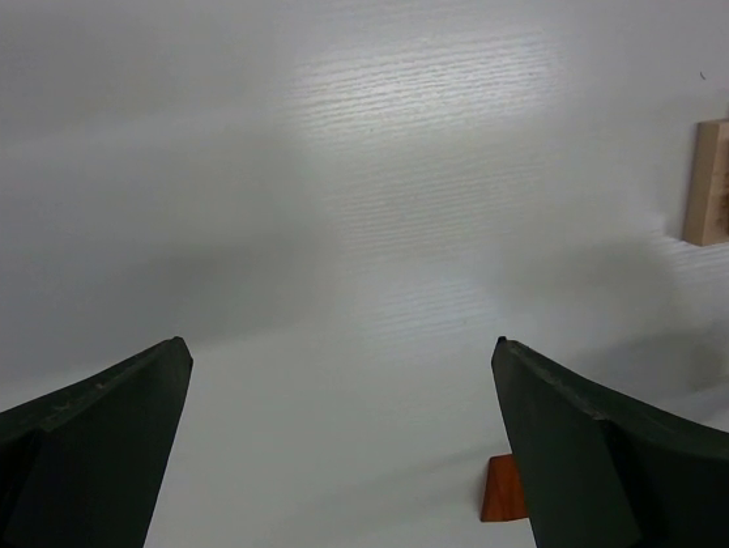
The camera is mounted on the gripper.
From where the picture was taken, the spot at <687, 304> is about 35 centimetres away.
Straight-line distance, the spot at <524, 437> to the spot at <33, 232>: 23 centimetres.
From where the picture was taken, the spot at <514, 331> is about 32 centimetres away.
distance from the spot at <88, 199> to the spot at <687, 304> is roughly 37 centimetres
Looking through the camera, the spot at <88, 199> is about 24 centimetres away.
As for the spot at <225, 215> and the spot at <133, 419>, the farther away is the spot at <225, 215>.
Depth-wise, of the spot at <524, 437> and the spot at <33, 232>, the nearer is the spot at <524, 437>.
